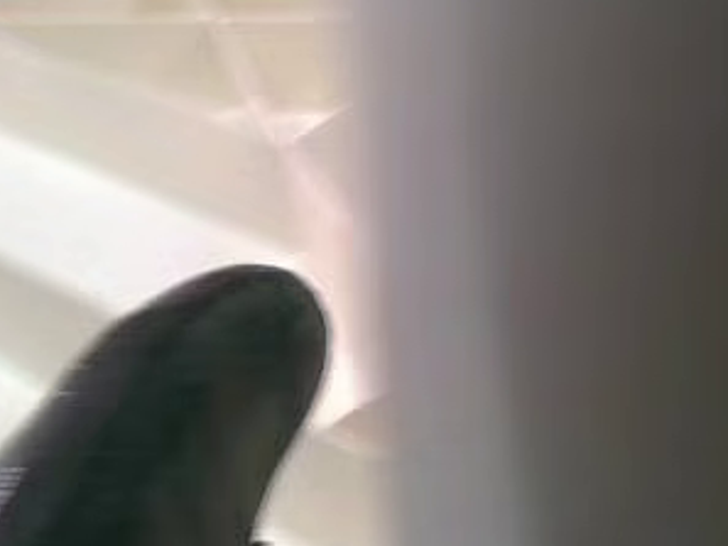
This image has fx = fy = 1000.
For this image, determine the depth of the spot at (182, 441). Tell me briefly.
It's 70 millimetres away.
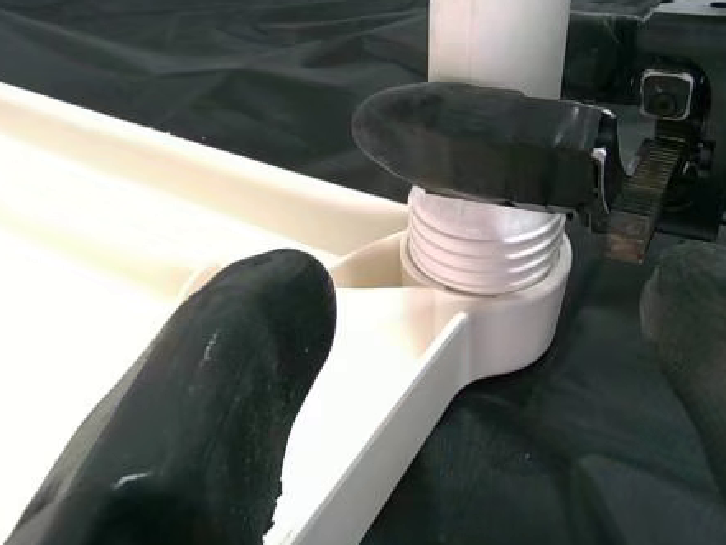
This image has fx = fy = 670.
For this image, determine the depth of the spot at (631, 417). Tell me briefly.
It's 204 millimetres away.
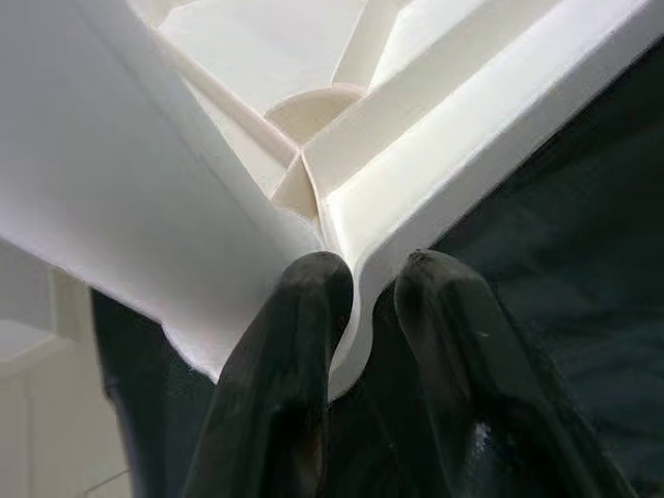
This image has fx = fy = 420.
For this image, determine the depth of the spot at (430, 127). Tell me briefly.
It's 153 millimetres away.
